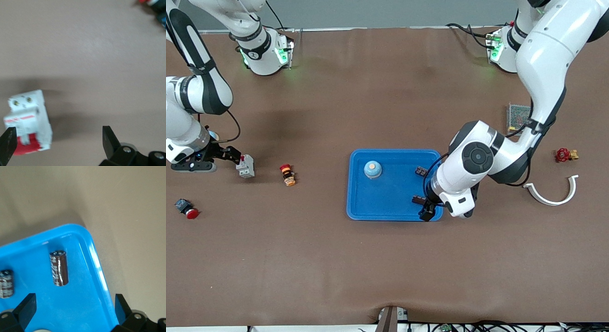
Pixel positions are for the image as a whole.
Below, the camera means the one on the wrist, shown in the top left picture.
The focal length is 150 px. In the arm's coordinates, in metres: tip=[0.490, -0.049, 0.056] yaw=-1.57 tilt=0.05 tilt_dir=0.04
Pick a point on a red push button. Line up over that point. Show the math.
Red push button: pixel (162, 0)
Where the gripper would land: (61, 111)
Error right in the picture: about 0.137 m
Error up in the picture: about 0.156 m
Picture right, in the arm's axes = (cos(yaw), sin(yaw)) = (cos(-1.57), sin(-1.57)) = (0.001, -1.000)
Picture up, in the arm's axes = (-sin(yaw), cos(yaw)) = (1.000, 0.001)
Move = error right * picture right + error up * picture up = 0.137 * (0.001, -1.000) + 0.156 * (1.000, 0.001) = (0.156, -0.137) m
New position = tip + move = (0.490, -0.049) + (0.156, -0.137) = (0.646, -0.186) m
Length of the move = sqrt(0.156^2 + (-0.137)^2) = 0.208 m
Already lined up (within 0.02 m)? 0.208 >= 0.02, so no
